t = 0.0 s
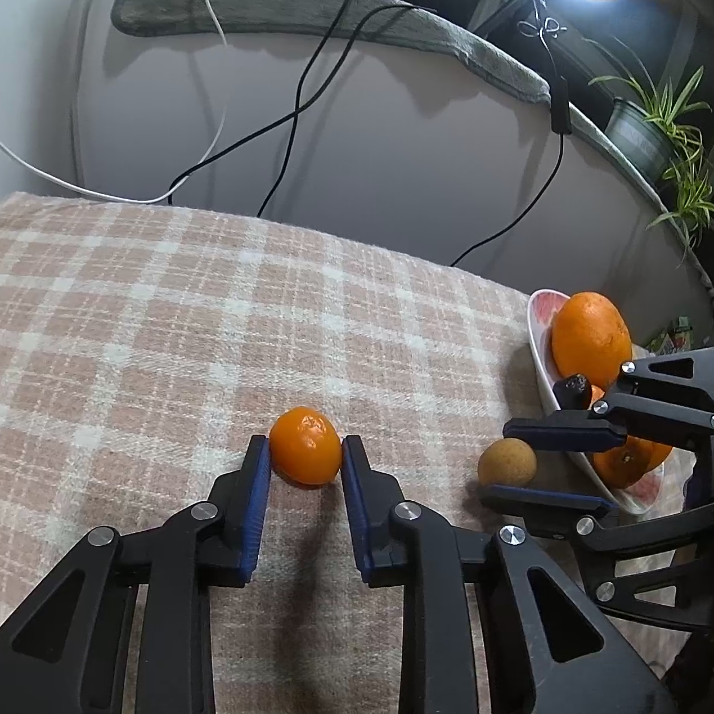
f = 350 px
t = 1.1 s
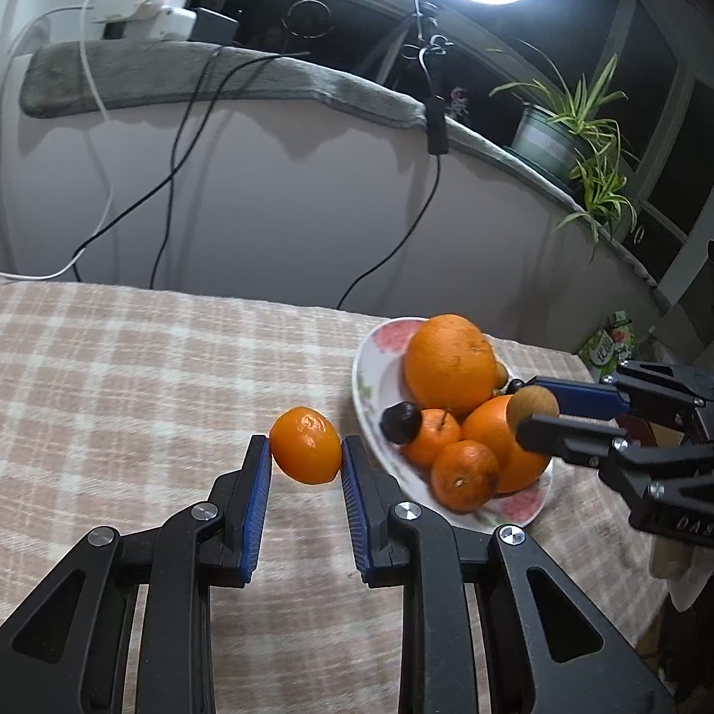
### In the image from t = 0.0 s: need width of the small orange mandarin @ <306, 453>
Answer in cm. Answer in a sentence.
The real width of the small orange mandarin @ <306, 453> is roughly 2.5 centimeters.

